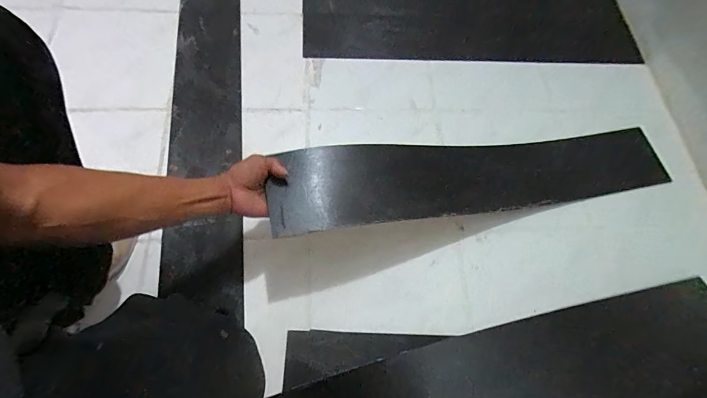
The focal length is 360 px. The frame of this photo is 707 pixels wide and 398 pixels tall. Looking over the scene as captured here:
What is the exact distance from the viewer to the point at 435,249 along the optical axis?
716 millimetres

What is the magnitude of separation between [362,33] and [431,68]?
10.88 inches

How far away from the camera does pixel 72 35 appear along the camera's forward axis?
0.856 meters

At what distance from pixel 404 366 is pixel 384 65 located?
67.3 centimetres

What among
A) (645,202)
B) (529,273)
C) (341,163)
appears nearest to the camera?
(341,163)

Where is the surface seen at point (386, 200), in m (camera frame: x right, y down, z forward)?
(0.058, 0.003, 0.636)

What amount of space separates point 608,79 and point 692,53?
25.3 cm

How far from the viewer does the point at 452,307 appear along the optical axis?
2.235 ft

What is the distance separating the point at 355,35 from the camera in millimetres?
1037

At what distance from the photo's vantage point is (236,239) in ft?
2.297

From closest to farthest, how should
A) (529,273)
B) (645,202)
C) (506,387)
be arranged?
(506,387) < (529,273) < (645,202)

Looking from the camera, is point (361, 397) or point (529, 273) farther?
point (529, 273)

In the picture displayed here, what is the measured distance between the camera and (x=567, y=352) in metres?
0.482

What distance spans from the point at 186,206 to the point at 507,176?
58.8 cm

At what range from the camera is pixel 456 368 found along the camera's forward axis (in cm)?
45.8

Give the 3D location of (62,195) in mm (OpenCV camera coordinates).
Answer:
(-310, -4, 384)

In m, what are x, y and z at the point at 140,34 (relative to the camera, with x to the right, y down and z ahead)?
(-0.519, -0.400, 0.876)

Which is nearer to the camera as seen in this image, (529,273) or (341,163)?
(341,163)

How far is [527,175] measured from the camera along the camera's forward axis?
2.422 ft

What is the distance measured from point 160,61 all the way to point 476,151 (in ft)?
2.511

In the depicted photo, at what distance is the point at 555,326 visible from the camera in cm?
50.6

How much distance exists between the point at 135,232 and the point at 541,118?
0.853 meters

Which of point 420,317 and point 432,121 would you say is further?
point 432,121
